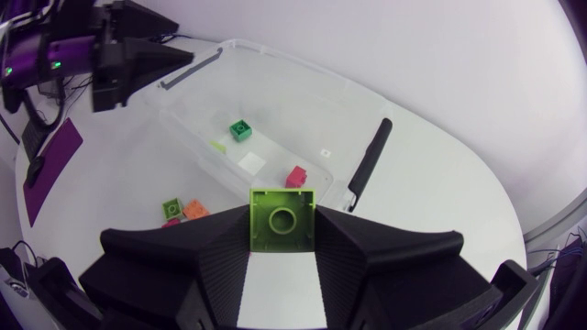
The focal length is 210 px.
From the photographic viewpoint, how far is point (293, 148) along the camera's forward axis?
388 millimetres

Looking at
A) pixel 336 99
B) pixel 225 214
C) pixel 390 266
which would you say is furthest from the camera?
pixel 336 99

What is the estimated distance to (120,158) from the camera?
1.190 feet

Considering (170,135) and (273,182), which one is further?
(170,135)

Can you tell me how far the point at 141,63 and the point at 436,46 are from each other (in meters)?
0.55

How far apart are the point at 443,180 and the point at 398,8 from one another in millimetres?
405

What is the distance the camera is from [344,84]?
0.829 ft

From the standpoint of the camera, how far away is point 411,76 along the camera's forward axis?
1.440 feet

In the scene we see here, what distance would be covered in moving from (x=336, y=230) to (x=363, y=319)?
31 mm

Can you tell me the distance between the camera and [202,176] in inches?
14.01

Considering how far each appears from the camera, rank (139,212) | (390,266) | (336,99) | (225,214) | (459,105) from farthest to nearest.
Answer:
1. (459,105)
2. (139,212)
3. (336,99)
4. (225,214)
5. (390,266)

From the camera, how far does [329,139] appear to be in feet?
1.06

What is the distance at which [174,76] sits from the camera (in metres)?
0.26

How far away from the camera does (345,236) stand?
5.5 cm

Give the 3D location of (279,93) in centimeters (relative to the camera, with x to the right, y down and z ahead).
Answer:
(-1.0, -9.8, 32.2)

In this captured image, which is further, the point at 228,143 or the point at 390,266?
the point at 228,143

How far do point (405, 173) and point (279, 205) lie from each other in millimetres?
381

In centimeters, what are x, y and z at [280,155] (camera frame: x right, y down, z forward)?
(-0.9, 0.2, 39.1)

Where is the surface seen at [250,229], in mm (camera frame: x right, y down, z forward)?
(-16, 36, 94)

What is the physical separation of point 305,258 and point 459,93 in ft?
1.75

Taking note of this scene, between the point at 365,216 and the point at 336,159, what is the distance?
112mm

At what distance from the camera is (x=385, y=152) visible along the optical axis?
412mm

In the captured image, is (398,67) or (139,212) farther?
(398,67)
